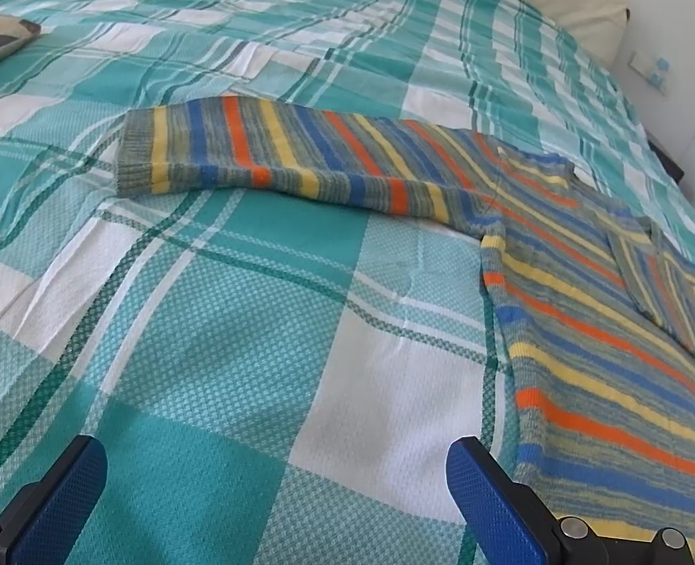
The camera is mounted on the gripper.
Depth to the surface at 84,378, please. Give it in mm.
It's about 123 mm away.
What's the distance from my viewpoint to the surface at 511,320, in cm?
It's 20.5 cm away.
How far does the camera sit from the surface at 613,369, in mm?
Roughly 212 mm from the viewpoint.
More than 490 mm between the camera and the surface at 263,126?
Nope.
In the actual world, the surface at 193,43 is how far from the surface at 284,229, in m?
Around 0.274 m.
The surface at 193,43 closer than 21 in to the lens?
Yep.
